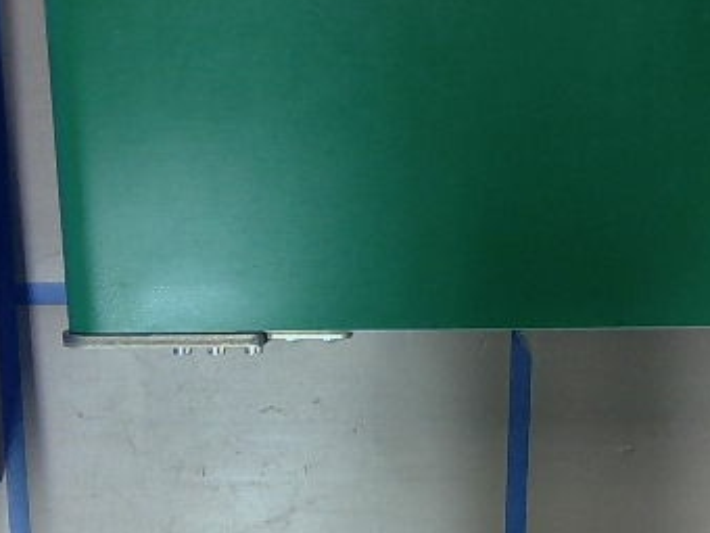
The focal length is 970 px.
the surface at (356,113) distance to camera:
0.377 meters
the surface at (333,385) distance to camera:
0.456 meters
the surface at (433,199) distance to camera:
0.377 meters
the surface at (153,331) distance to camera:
0.388 meters
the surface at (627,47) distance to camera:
0.368 meters
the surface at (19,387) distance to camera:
0.466 meters
